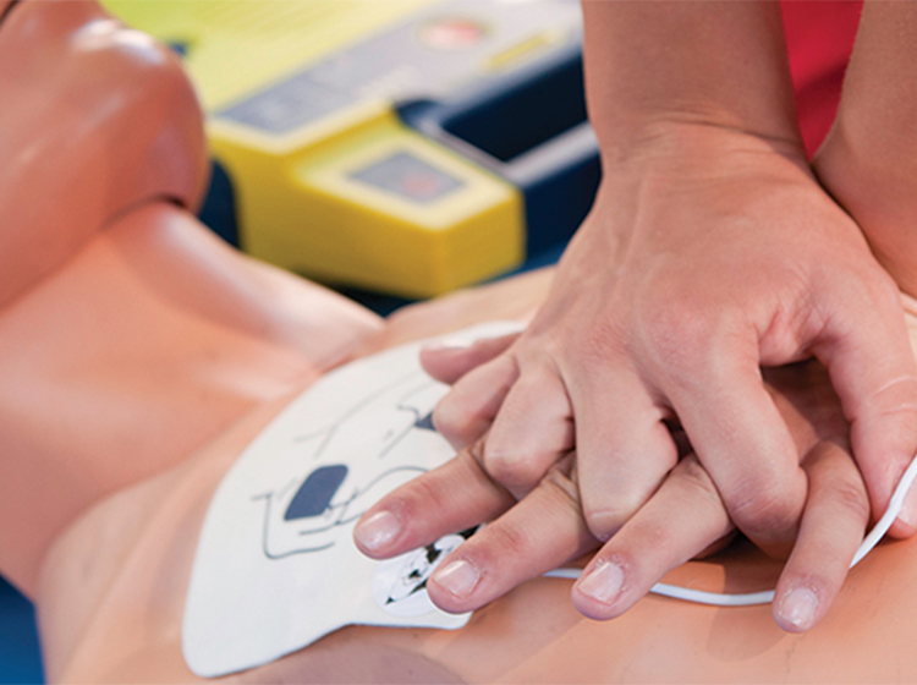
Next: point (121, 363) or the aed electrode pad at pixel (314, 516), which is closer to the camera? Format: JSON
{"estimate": "aed electrode pad at pixel (314, 516)"}
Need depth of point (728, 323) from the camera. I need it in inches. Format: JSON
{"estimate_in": 14.3}
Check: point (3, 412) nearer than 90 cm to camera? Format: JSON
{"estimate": true}
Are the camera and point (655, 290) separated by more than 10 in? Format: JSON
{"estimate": true}
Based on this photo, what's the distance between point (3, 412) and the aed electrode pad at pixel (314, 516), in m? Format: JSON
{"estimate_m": 0.133}
